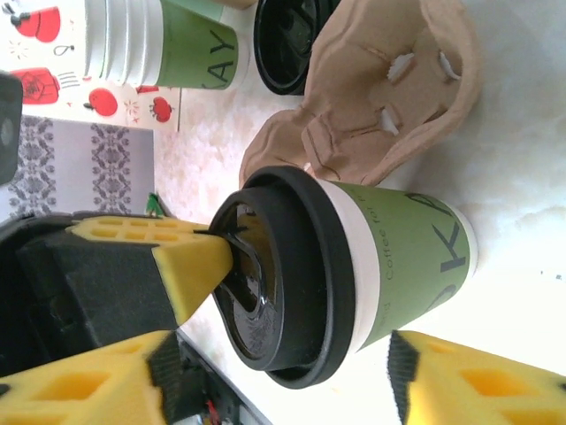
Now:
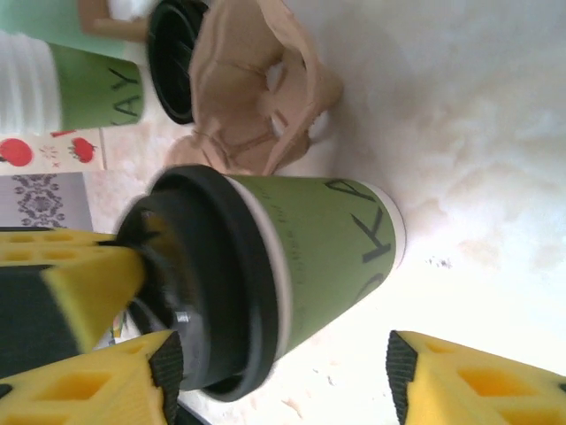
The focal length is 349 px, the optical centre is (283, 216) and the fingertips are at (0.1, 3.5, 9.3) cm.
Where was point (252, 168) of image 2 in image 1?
[356, 159]
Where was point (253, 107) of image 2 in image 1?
[366, 94]
